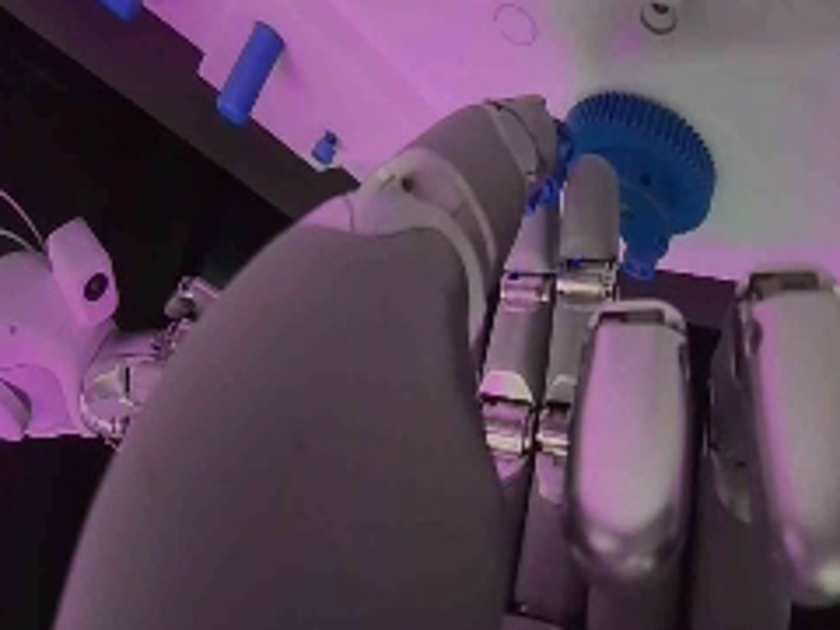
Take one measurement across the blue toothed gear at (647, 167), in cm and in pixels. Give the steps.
Real size ≈ 4.6 cm
Edge pixels: (616, 93), (675, 231)
Size in the image = √((675 - 616)² + (231 - 93)²) = 150 px
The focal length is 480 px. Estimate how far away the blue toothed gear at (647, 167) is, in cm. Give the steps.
Depth = focal length · real size / size in the image = 480 · 4.6 / 150 = 14.7 cm
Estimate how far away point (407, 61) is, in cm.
18.6
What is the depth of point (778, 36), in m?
0.088
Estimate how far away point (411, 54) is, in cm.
17.9
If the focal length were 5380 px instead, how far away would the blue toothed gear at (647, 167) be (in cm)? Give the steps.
Depth = focal length · real size / size in the image = 5380 · 4.6 / 150 = 165.0 cm
